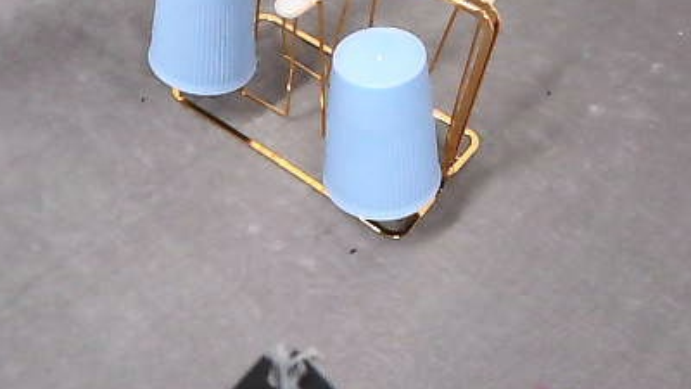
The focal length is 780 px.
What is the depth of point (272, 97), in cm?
63.4
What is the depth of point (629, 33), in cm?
69.6
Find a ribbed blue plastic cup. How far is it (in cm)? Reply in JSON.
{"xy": [201, 40], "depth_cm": 52.2}
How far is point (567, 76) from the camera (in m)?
0.662
